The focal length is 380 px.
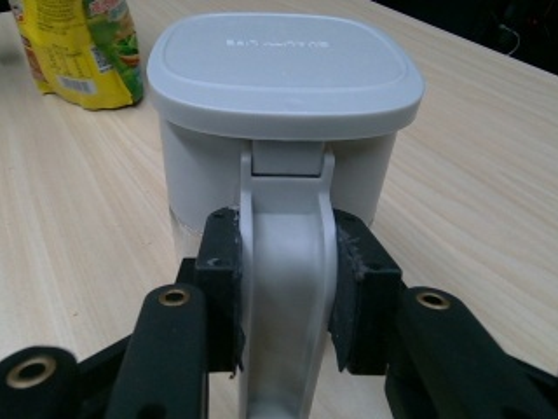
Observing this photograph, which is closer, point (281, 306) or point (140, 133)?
point (281, 306)

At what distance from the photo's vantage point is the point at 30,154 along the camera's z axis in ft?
0.816

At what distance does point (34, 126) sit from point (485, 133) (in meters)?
0.345

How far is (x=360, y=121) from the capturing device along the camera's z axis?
0.279ft

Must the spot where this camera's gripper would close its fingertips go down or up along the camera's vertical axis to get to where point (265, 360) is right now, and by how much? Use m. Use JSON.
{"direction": "down", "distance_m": 0.031}

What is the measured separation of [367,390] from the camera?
0.162m

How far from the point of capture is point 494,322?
0.190 m

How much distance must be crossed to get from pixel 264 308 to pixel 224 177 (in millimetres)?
36

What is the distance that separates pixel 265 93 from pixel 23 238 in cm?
18.5

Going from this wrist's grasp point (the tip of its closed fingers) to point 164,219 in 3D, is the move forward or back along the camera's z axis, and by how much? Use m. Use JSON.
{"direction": "forward", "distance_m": 0.106}

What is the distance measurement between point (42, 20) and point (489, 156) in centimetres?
32.7

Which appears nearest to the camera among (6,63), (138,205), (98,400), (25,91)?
(98,400)

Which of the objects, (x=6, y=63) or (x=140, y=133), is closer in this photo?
(x=140, y=133)

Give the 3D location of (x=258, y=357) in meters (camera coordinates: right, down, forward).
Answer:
(-0.005, 0.037, 0.094)

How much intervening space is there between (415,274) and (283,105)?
15.2 centimetres

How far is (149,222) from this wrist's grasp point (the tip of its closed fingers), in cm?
12.7

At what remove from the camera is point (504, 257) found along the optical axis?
21.9cm

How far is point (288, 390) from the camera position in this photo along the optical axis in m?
0.103

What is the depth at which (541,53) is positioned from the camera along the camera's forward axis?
143.1cm

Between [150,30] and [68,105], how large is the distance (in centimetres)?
16.3

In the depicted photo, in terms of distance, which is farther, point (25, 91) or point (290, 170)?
point (25, 91)

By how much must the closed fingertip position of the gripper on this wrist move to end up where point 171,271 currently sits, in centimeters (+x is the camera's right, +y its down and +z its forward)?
(-5.4, 2.6, 8.1)

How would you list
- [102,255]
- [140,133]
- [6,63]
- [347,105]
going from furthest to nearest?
[6,63] > [140,133] > [102,255] > [347,105]

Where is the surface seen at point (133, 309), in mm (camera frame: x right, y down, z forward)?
(-70, 48, 177)

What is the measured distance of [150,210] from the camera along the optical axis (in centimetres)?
22.3

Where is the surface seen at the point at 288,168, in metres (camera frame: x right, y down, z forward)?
(0.002, -0.010, 0.092)

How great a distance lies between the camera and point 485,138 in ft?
0.982
